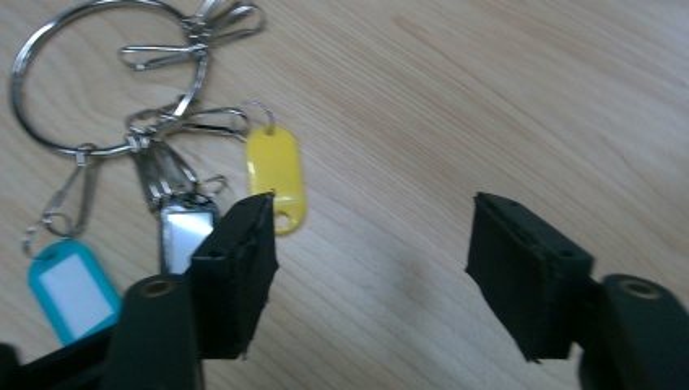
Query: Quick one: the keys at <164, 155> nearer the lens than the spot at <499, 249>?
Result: no
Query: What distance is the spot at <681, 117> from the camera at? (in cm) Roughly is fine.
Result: 18
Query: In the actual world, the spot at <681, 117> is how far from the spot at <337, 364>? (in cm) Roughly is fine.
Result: 20
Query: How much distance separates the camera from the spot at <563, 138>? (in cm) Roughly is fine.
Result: 17
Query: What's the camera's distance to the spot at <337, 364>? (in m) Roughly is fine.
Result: 0.13
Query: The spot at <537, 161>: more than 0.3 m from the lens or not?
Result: no
